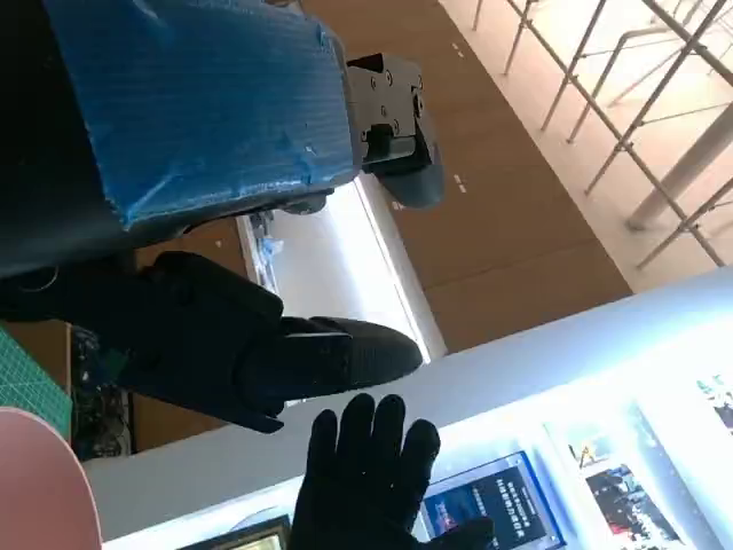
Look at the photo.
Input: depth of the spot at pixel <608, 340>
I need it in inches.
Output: Estimated at 39.1 inches.
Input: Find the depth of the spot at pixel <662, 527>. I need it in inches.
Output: About 38.4 inches from the camera.
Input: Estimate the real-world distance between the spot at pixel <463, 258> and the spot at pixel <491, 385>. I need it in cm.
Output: About 104.4 centimetres, straight-line.
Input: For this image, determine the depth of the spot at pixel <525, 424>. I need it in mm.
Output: It's about 1054 millimetres away.
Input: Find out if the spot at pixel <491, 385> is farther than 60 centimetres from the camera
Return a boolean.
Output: true
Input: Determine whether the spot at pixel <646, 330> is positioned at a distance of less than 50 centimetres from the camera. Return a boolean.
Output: false
